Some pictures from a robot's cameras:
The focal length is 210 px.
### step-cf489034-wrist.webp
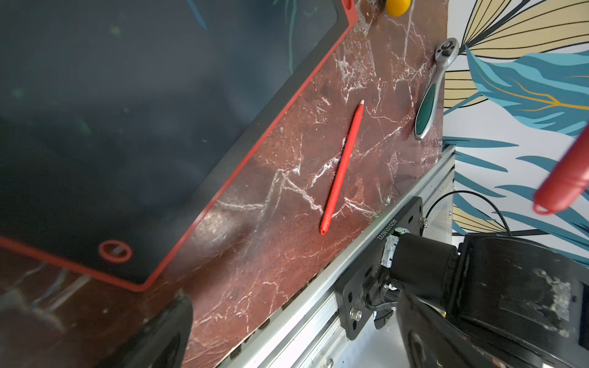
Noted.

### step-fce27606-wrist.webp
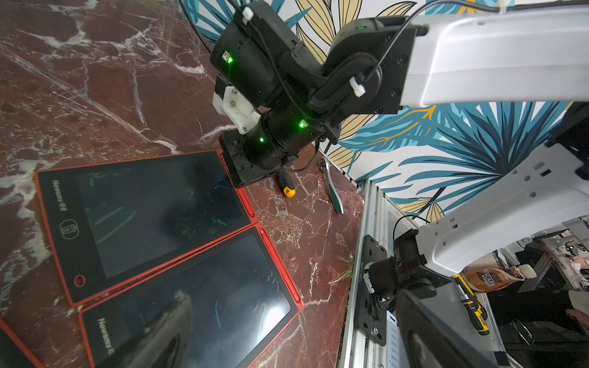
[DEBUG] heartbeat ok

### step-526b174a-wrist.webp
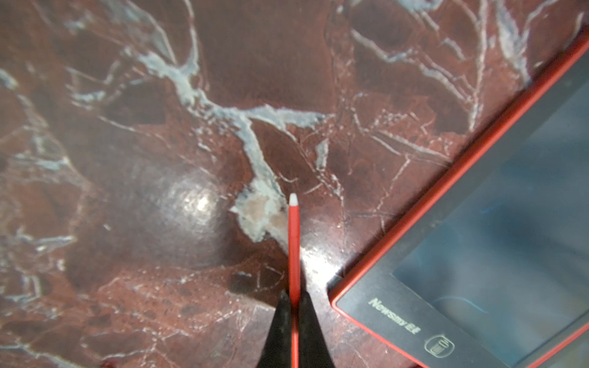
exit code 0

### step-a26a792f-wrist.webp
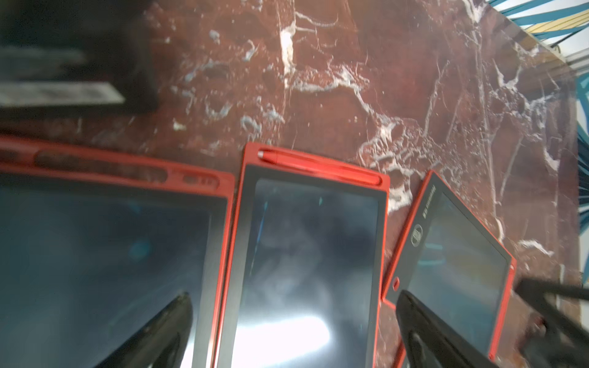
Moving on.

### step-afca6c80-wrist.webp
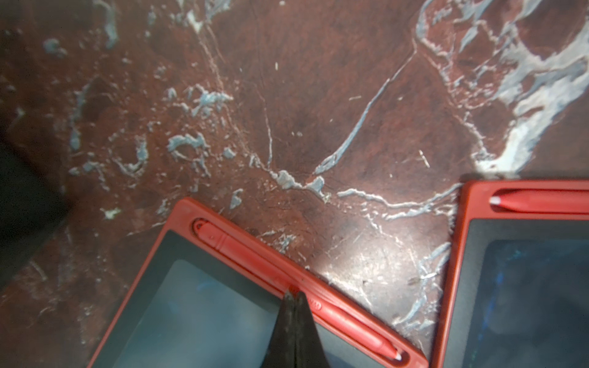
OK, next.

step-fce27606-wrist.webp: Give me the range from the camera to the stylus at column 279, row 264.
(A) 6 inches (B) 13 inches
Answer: B
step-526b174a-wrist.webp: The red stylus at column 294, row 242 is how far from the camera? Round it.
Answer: 3 inches
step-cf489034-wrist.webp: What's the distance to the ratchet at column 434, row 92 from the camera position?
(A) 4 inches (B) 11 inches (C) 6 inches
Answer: B
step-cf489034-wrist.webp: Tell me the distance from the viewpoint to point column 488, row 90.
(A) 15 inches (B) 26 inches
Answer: A
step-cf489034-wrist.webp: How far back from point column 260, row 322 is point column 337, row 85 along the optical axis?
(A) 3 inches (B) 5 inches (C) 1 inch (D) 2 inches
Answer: C
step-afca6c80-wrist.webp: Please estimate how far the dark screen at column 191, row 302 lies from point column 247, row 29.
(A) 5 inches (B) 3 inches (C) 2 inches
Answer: A
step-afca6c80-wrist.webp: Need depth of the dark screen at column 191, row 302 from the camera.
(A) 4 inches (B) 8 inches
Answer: A
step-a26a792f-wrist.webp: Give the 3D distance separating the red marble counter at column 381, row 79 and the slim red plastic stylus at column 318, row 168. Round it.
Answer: 5 inches
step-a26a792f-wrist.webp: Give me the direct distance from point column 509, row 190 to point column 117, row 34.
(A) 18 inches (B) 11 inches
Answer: A
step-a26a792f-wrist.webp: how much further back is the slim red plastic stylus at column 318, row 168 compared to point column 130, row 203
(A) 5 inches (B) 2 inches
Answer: B
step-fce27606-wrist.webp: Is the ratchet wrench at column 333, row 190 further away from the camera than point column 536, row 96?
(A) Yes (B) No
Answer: A
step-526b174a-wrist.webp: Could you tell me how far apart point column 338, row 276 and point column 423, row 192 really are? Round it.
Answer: 2 inches
